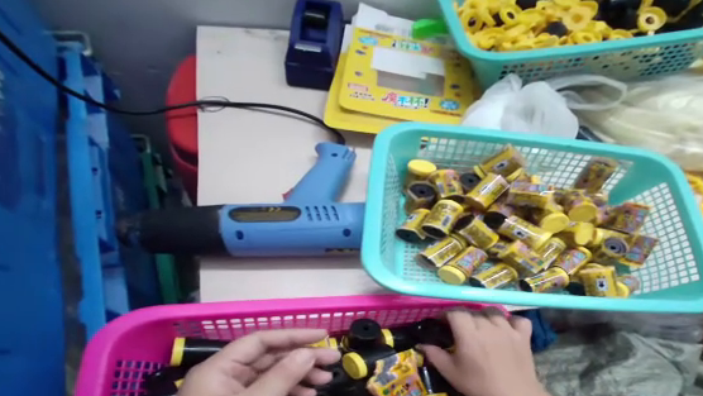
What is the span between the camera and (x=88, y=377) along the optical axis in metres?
0.283

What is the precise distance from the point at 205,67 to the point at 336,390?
1.890ft

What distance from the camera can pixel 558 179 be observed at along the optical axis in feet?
1.614

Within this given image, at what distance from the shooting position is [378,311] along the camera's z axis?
0.360 meters

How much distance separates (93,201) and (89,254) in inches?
3.49

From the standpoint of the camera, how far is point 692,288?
32.4cm

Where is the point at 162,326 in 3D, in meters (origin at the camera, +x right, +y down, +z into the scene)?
(-0.157, 0.141, 0.335)

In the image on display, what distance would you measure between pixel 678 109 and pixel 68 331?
750 mm

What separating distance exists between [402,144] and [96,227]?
1.115 ft

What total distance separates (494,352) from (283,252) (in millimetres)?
237

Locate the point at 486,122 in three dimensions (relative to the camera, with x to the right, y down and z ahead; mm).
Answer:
(163, -115, 501)

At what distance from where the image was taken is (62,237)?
17.87 inches

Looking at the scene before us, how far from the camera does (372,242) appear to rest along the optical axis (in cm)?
34.9

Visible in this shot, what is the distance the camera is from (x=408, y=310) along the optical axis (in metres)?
0.363

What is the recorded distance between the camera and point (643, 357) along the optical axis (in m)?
0.473

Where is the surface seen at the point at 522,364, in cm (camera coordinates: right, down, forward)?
(14.3, 18.1, 28.3)

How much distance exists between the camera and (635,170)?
18.26 inches

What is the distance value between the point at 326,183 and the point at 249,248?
131mm
